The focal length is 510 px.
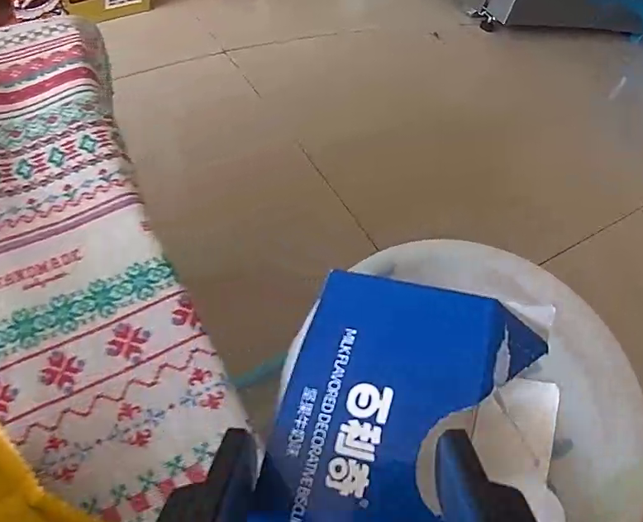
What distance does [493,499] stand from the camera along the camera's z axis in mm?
82

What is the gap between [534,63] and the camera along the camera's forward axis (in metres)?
1.055

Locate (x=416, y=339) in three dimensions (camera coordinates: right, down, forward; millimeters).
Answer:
(23, 19, 120)

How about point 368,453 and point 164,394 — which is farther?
point 164,394

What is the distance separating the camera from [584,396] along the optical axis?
0.250 metres

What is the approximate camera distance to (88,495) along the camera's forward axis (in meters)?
0.143

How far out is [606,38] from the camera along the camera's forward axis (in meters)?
1.336

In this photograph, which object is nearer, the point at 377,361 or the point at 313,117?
the point at 377,361

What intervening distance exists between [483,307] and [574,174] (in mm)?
839

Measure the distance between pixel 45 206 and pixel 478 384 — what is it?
19.9 centimetres

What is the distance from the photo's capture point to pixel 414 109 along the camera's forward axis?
2.719 ft

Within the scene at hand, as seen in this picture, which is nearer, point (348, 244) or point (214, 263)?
point (214, 263)

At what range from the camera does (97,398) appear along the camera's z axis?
0.540 ft

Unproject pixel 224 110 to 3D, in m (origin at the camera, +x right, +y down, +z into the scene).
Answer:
(-0.147, -0.229, 0.737)

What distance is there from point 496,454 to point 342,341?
0.152 feet

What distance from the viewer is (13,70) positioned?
0.864ft

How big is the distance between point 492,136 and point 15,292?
0.809m
